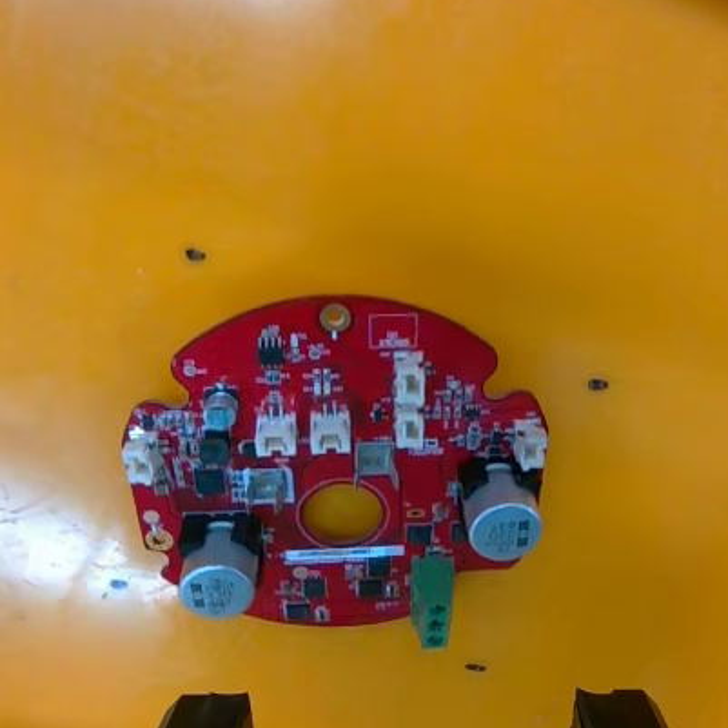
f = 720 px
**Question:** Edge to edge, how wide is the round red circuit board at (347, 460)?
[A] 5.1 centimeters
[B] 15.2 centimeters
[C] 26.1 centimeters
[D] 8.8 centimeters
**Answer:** [D] 8.8 centimeters

